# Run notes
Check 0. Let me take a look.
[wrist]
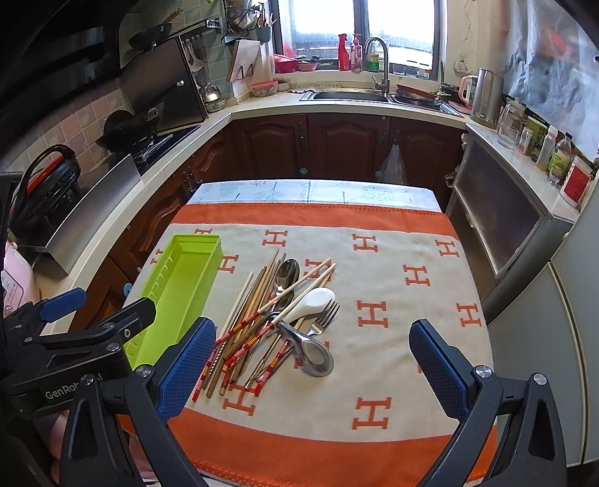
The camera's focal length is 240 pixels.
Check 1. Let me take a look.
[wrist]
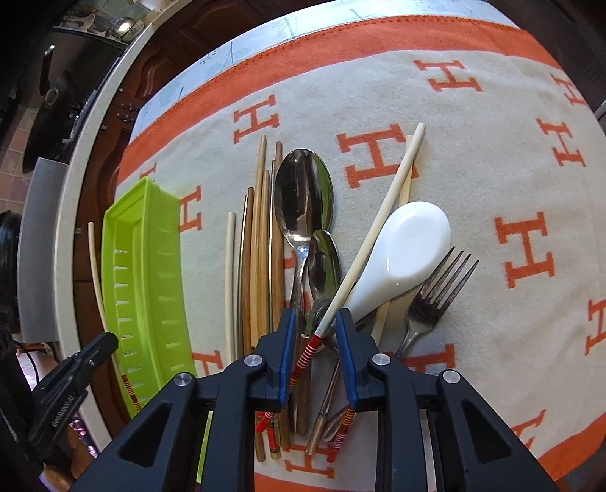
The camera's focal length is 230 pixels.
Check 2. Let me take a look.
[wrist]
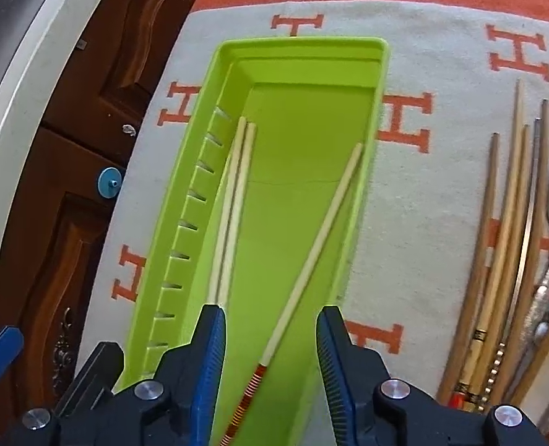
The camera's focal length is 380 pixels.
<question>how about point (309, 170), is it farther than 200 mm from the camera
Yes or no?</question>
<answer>Yes.</answer>
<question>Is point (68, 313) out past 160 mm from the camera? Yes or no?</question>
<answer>Yes.</answer>
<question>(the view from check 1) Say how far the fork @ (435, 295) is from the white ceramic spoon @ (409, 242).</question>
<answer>The white ceramic spoon @ (409, 242) lies at a distance from the fork @ (435, 295) of about 36 mm.</answer>
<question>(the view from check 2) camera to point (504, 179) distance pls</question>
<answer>The estimated depth of point (504, 179) from the camera is 196 mm.</answer>
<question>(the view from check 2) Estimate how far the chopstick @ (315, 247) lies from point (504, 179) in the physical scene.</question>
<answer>A string stretched from point (504, 179) to the chopstick @ (315, 247) would measure 124 mm.</answer>
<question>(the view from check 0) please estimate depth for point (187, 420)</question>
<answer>Point (187, 420) is at a depth of 234 mm.</answer>
